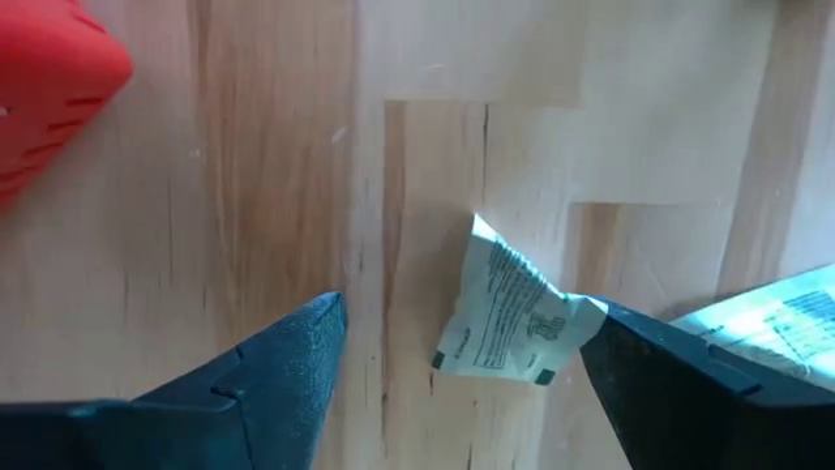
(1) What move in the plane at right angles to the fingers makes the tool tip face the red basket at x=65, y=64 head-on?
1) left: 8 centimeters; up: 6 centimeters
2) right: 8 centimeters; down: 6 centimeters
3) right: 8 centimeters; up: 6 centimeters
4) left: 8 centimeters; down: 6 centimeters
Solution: 1) left: 8 centimeters; up: 6 centimeters
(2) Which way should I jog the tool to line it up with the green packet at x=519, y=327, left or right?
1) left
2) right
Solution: 2) right
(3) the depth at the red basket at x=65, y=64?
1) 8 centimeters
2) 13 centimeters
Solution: 1) 8 centimeters
